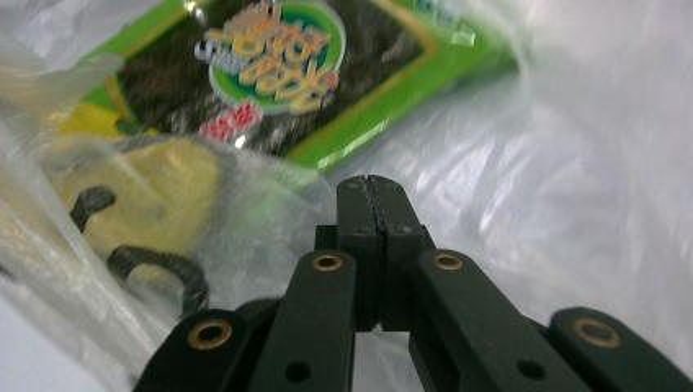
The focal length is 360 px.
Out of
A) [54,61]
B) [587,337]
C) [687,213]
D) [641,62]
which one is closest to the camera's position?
[587,337]

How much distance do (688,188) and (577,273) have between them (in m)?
0.043

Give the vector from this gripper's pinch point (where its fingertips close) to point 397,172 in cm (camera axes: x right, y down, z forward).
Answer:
(0.9, -1.4, 0.9)

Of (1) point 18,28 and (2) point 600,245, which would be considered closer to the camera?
(2) point 600,245

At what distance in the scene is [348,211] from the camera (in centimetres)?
8.7

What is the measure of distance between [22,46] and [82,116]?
82mm

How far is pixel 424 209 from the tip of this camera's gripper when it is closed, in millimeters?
17

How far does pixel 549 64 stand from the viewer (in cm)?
12.8

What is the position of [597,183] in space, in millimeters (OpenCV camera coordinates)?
(78, -4, 109)

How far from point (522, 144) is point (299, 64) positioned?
8.0cm

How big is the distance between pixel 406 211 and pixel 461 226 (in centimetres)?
3.3

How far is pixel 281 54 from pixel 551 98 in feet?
0.314

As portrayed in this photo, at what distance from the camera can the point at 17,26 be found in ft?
0.531

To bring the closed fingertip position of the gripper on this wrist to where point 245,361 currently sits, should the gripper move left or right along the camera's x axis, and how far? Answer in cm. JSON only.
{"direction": "left", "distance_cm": 2.5}

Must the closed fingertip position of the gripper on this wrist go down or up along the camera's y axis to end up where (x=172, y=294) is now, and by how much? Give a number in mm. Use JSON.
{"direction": "down", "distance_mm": 20}

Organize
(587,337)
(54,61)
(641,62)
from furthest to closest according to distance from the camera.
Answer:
(54,61) → (641,62) → (587,337)

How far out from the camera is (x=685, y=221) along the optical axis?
102mm

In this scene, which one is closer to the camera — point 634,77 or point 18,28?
point 634,77

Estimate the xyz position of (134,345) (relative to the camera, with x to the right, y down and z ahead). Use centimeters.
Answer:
(-5.5, 3.9, 9.1)

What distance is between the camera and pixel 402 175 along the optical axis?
121 millimetres

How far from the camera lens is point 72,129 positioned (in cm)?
11.2

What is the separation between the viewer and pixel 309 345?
5.2cm

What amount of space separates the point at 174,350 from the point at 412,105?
0.285 ft

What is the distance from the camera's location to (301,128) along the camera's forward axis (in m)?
0.113

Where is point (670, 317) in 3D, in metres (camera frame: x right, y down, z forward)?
(0.086, 0.032, 0.093)

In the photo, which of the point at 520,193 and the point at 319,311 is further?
the point at 520,193

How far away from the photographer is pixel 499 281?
104mm
